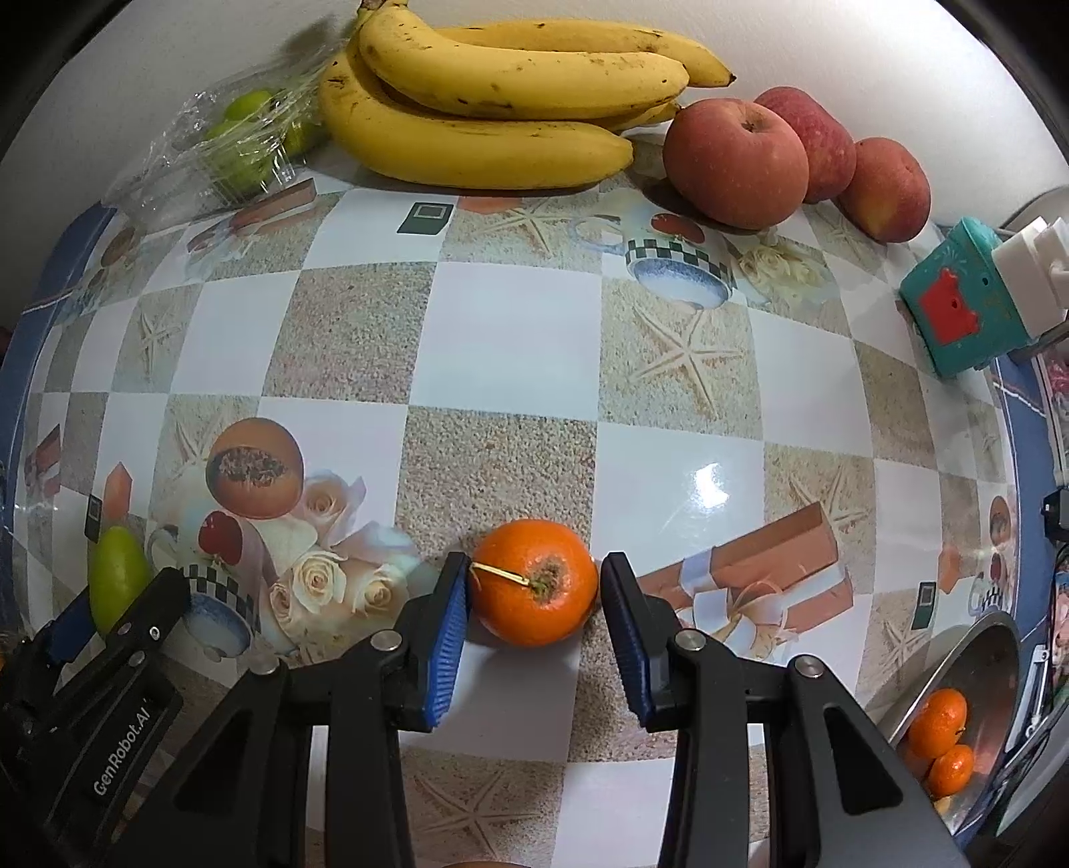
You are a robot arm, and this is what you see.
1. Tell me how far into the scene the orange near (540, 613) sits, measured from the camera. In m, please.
about 0.101 m
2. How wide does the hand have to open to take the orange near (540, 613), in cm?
about 3.4 cm
